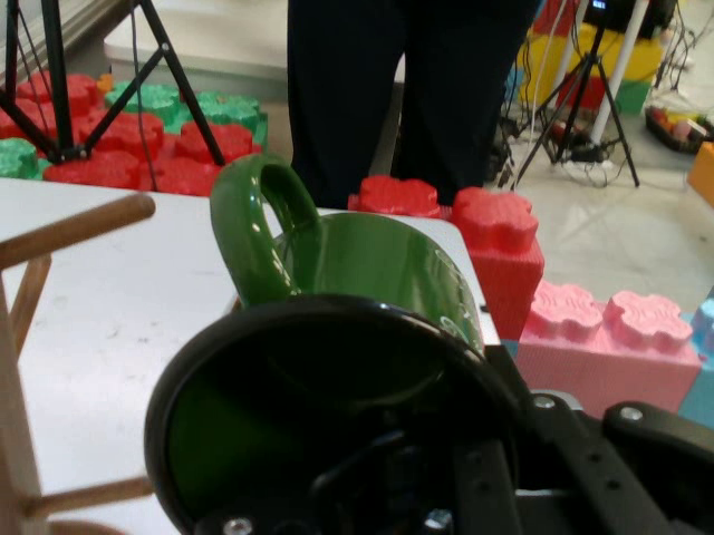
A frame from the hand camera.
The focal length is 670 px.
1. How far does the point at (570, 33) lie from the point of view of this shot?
approximately 299.2 cm
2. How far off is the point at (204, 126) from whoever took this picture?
approximately 101.9 cm
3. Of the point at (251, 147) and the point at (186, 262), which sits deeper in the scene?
the point at (251, 147)
